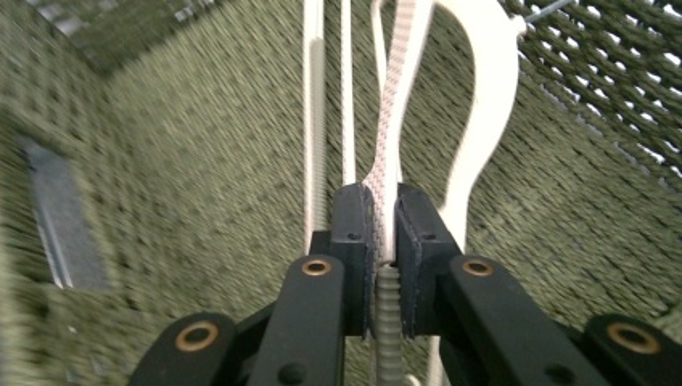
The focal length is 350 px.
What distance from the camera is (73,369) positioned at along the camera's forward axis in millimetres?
101

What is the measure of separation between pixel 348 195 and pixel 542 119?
171mm

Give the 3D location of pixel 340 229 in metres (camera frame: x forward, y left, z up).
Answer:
(0.085, 0.000, -0.009)

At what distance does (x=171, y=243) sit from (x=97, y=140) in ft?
0.248

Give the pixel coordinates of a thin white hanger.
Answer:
[390,161]

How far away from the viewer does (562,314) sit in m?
0.175

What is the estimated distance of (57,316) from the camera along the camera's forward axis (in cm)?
10.7

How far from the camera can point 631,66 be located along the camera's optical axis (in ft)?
0.565

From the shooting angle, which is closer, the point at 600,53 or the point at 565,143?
the point at 600,53

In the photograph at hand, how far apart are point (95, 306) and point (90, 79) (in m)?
0.211

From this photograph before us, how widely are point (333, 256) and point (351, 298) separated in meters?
0.010

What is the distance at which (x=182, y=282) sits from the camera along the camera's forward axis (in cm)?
20.1

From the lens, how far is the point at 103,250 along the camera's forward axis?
0.494 feet

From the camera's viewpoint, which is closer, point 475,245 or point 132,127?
point 475,245

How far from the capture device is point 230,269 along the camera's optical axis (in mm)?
211

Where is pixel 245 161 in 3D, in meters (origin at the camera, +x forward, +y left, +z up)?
(0.237, 0.065, 0.021)

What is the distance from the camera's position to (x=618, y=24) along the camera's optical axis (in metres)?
0.165
